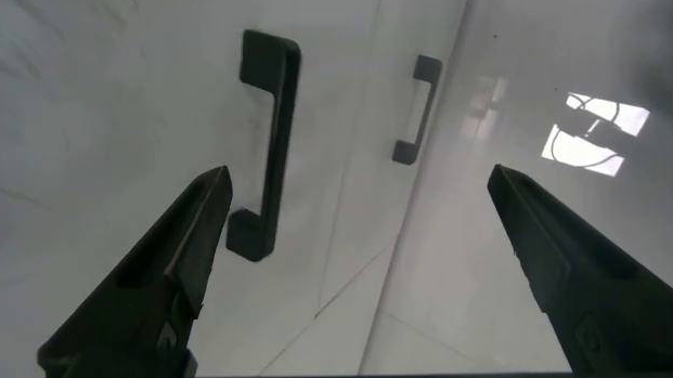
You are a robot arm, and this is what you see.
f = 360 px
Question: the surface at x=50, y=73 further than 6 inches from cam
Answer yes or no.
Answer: no

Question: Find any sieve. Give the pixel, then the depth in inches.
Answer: I can't find the sieve in this picture.

